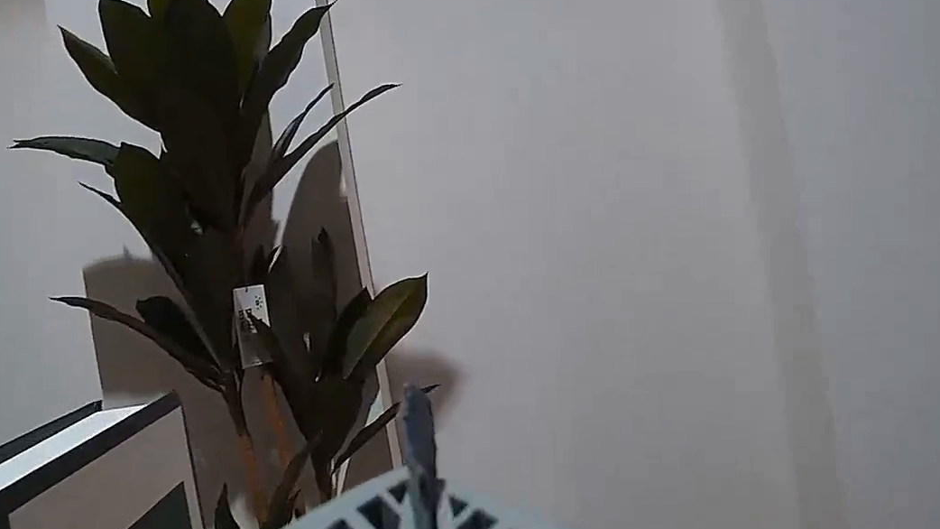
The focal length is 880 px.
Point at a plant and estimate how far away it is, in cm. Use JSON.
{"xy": [192, 69], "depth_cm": 124.4}
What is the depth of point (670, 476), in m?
1.732
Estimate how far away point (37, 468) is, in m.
0.263
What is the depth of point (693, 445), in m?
1.731
